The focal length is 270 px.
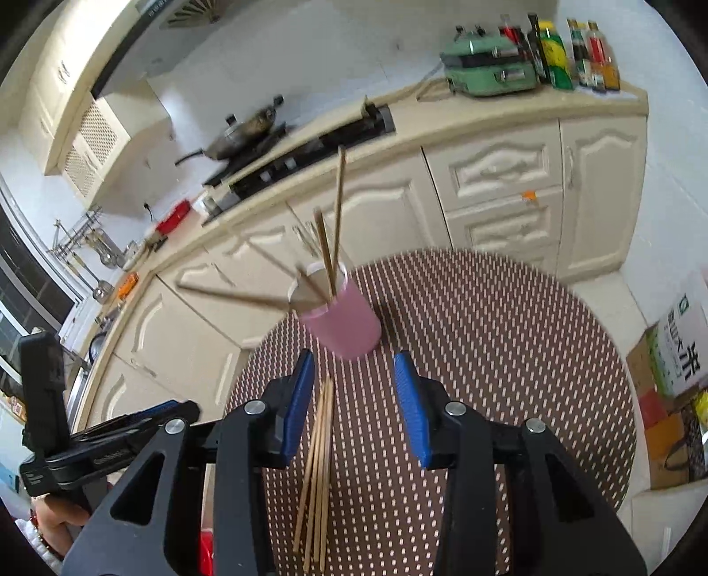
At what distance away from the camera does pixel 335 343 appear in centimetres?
32.7

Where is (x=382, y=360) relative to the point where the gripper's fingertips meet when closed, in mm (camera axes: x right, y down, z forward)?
(35, 53, 207)

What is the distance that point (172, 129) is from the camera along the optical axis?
3.344 ft

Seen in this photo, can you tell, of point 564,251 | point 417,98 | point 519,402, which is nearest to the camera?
point 519,402

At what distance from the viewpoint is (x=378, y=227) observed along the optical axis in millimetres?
787

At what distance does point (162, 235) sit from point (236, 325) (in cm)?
76.5

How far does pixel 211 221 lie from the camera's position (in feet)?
2.868

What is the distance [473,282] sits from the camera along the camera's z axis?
347 mm

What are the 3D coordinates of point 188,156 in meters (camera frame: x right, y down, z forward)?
(-0.703, -0.563, 0.910)

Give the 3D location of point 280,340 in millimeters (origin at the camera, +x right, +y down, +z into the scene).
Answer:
(-122, 87, 443)

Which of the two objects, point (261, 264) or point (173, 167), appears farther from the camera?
point (173, 167)

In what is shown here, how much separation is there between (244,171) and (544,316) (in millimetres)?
888

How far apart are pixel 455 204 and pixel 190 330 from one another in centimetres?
125.5

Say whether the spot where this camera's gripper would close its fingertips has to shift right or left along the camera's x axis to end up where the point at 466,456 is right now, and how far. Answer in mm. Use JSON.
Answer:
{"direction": "right", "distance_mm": 28}

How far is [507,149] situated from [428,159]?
0.218 m

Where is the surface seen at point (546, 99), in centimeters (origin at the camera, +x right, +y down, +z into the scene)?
(52.1, -51.1, 46.0)

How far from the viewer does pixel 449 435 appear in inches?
2.76

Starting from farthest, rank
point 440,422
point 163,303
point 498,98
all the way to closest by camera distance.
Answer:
1. point 163,303
2. point 498,98
3. point 440,422

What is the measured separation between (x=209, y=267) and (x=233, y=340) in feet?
1.922

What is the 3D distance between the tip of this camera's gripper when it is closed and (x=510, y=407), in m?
0.204

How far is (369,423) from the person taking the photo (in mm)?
286

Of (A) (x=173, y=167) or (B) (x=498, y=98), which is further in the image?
(A) (x=173, y=167)

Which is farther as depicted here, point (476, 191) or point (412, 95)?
point (412, 95)

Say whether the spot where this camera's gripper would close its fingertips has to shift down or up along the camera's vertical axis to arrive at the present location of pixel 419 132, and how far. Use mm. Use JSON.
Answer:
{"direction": "up", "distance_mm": 413}

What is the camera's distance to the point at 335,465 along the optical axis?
0.874ft

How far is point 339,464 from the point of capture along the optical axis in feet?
0.870

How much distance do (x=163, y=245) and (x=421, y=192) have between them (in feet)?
4.180
